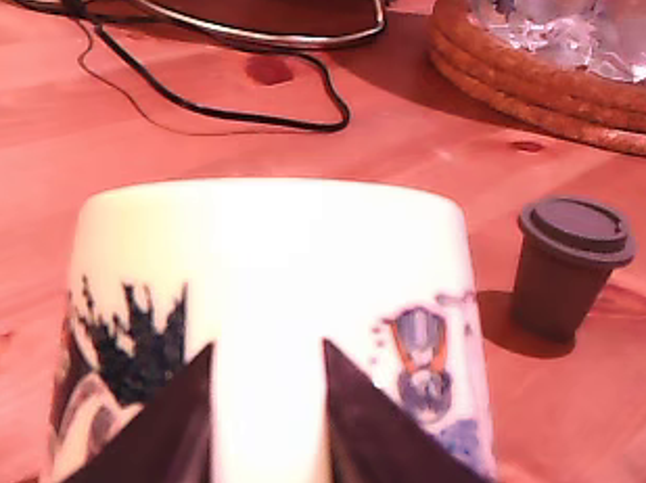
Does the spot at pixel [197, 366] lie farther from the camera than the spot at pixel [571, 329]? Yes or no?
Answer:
No.
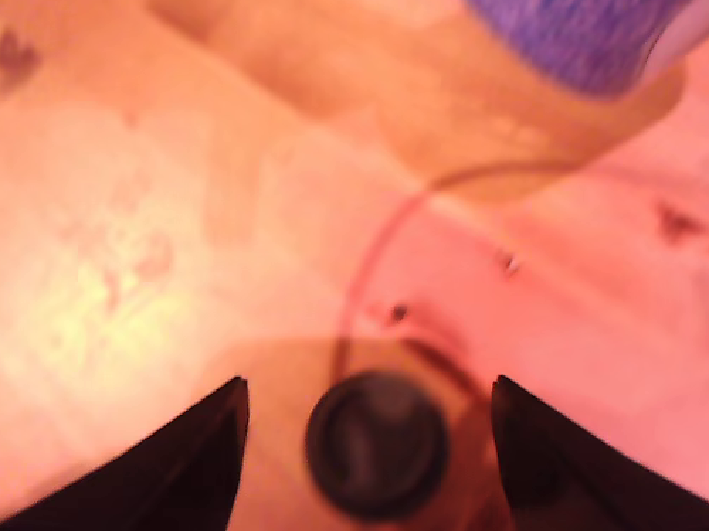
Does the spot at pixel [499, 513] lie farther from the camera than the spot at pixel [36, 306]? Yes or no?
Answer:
No.
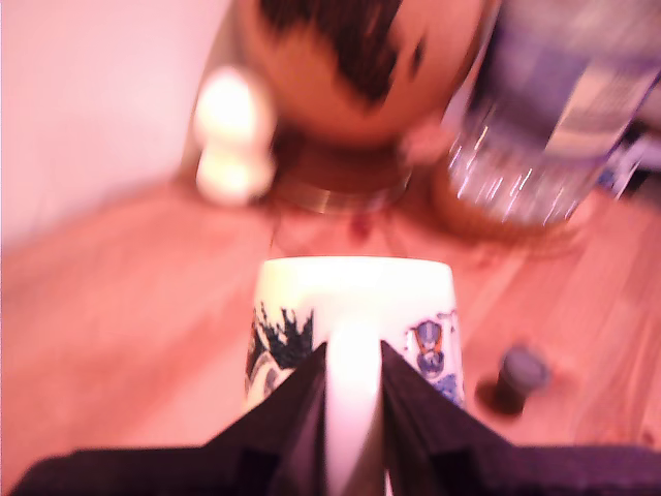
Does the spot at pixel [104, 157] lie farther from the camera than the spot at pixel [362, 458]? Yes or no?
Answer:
Yes.
